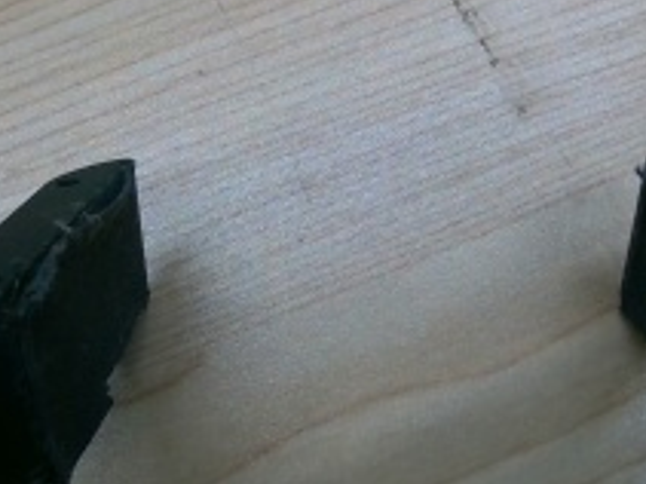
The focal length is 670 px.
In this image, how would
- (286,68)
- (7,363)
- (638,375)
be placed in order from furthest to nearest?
(286,68), (638,375), (7,363)

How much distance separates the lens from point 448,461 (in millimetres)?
92

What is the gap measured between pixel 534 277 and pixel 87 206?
65 mm

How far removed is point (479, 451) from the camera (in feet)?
0.304

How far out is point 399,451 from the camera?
9.2cm

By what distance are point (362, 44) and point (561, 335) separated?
0.060 metres

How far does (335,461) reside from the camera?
92 millimetres

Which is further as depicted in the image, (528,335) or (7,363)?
(528,335)

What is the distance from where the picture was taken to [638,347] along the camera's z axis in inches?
3.85

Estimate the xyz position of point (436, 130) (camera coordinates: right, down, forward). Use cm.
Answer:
(1.9, -1.9, 11.1)

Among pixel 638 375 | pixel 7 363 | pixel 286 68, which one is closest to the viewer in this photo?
pixel 7 363

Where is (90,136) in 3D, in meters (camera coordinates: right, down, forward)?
(-0.039, -0.018, 0.113)

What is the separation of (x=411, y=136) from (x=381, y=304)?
0.030m

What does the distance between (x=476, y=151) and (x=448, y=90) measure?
1.3cm

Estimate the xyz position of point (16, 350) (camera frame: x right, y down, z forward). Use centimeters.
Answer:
(-2.9, 1.0, 6.3)

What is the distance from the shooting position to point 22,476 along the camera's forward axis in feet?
0.226

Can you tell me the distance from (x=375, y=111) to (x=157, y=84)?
0.038 metres

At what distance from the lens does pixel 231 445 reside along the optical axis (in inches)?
3.69

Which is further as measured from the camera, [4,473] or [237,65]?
[237,65]

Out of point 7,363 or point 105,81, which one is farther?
point 105,81

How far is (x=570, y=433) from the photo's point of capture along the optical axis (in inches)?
3.68

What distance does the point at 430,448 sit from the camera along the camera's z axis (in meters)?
0.093

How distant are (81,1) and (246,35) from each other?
32 millimetres
